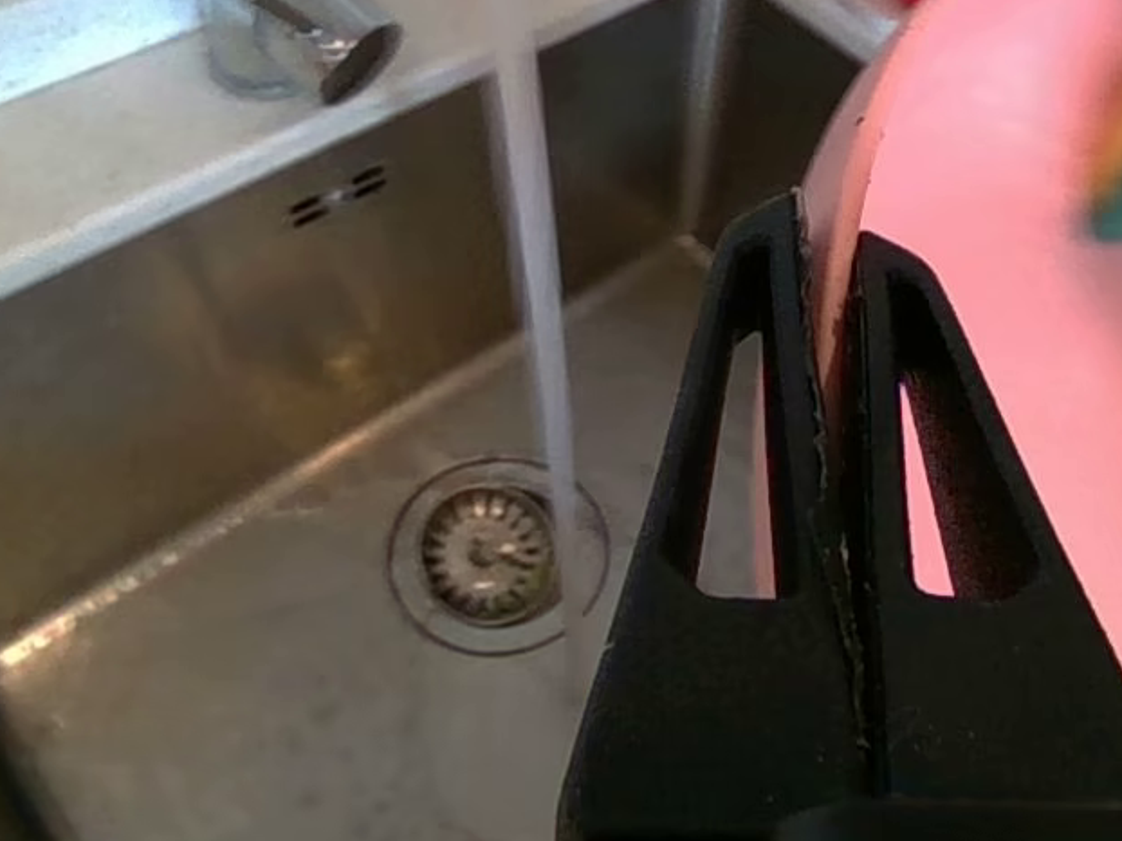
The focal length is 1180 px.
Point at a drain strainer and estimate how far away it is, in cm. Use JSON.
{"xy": [477, 544], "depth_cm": 67.6}
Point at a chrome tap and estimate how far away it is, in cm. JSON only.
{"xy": [302, 35], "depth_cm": 45.1}
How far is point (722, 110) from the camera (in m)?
0.729
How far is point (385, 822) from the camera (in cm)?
57.8
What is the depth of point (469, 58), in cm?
58.2
